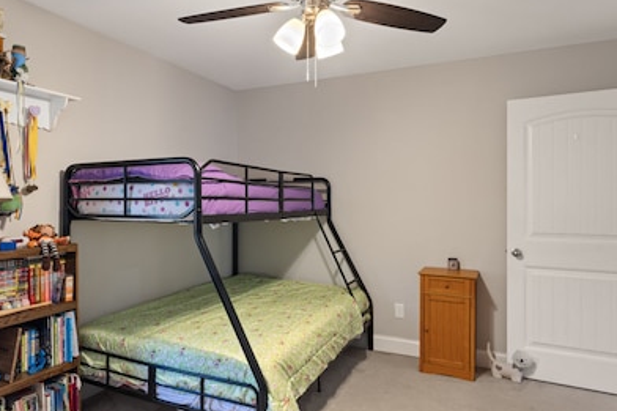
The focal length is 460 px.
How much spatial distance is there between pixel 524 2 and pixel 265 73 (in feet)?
6.46

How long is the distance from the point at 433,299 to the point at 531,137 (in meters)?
1.31

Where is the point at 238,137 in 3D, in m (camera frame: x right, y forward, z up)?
(-0.69, 4.38, 0.65)

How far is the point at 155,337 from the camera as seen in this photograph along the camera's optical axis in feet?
7.64

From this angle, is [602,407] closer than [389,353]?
Yes

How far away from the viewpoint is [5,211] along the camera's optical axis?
217cm

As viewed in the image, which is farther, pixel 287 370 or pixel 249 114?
pixel 249 114

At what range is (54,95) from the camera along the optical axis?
244cm

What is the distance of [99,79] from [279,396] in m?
2.21

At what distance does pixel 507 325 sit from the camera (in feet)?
10.9

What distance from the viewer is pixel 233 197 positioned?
2519 millimetres

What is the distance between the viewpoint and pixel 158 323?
8.48 feet

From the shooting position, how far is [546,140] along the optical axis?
3.21 metres

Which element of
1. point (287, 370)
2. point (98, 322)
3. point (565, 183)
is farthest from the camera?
point (565, 183)

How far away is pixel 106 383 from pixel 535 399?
2.60 meters

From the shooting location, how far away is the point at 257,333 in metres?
2.48

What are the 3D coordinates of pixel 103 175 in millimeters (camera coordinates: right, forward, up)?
(-1155, 2479, 166)

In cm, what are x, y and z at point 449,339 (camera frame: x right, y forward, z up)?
(98, 327, -95)

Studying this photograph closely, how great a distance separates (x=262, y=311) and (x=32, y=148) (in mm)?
1665

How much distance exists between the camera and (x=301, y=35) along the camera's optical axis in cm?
215

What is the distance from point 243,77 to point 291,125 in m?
0.59

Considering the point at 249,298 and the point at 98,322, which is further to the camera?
the point at 249,298

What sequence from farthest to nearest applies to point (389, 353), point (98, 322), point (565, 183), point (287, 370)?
1. point (389, 353)
2. point (565, 183)
3. point (98, 322)
4. point (287, 370)
